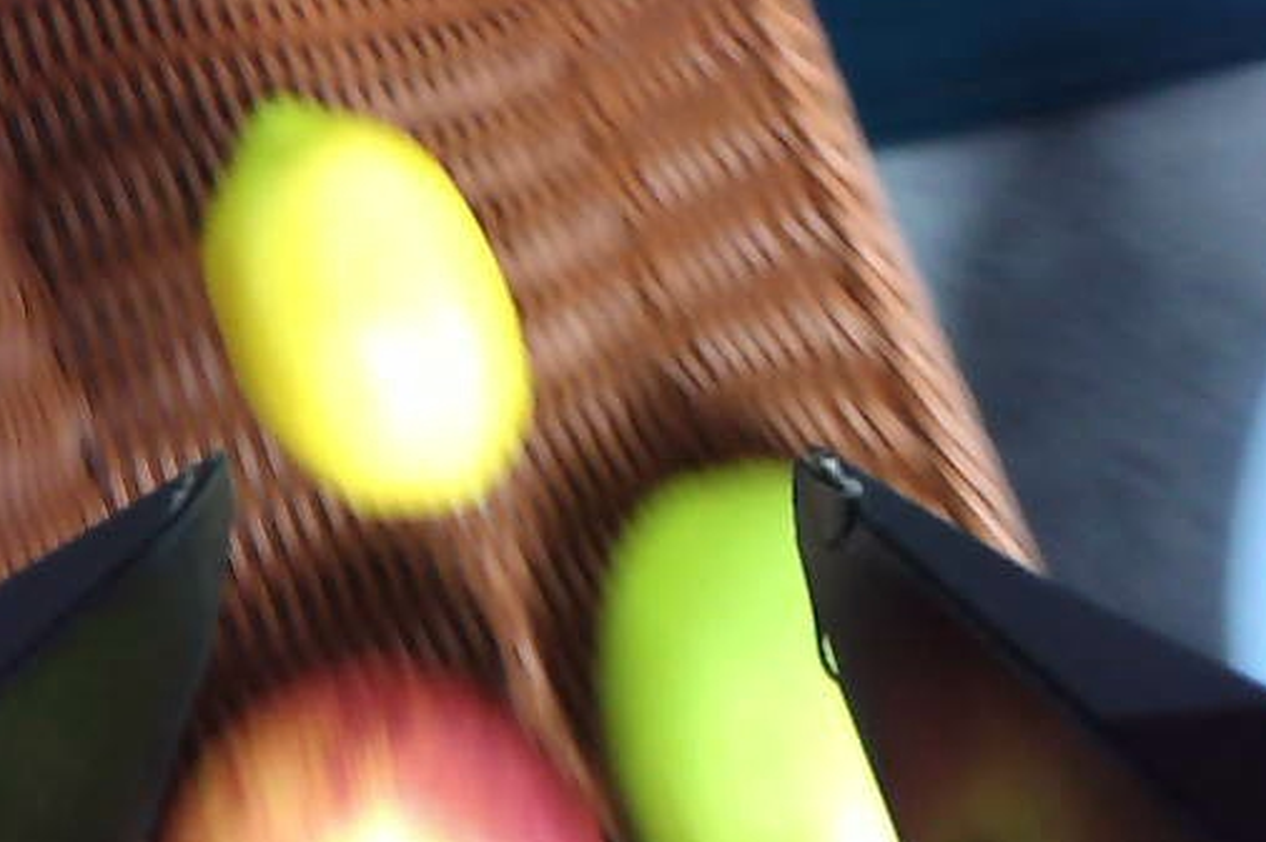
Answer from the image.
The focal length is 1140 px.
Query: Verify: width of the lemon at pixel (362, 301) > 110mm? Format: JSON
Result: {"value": false}
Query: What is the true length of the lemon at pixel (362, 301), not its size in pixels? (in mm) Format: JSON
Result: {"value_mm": 82}
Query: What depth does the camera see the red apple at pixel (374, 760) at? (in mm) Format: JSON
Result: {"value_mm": 173}
